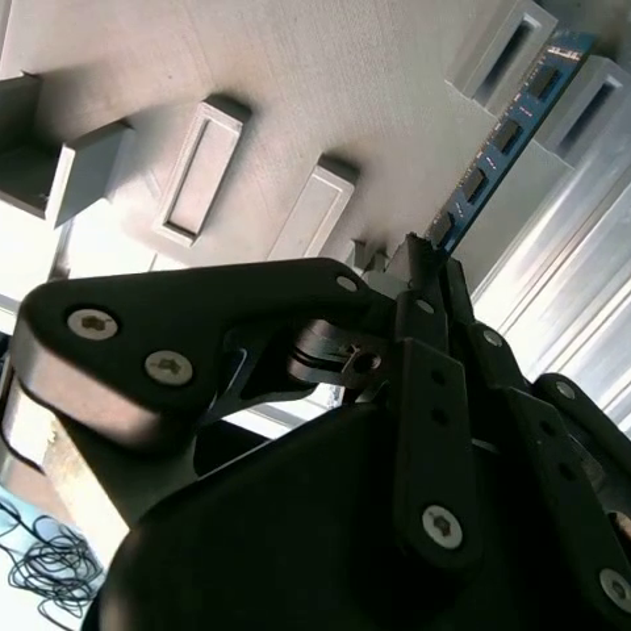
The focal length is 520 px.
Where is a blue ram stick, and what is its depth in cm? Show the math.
Location: (554, 69)
Opposite edges: (435, 246), (578, 33)
Apparent span = sqrt((578 - 435)^2 + (246 - 33)^2) = 257 px
True span ≈ 7.2 cm
Depth = focal length * true span / apparent span = 520 * 7.2 / 257 = 14.6 cm
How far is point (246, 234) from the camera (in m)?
0.226
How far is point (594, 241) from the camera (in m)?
0.236
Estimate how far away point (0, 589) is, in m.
1.537
